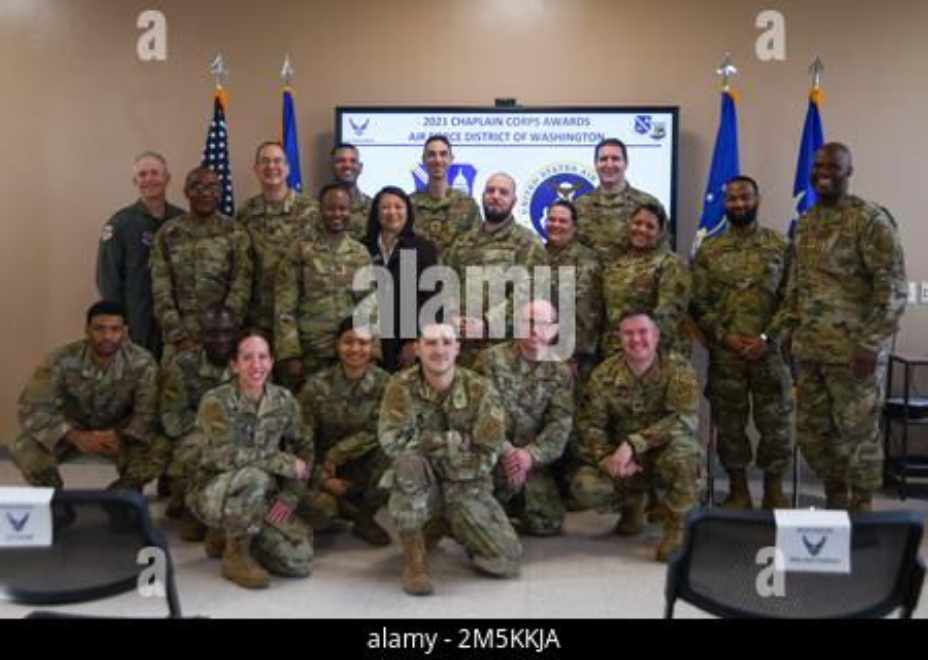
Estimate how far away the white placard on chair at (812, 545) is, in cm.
179.9
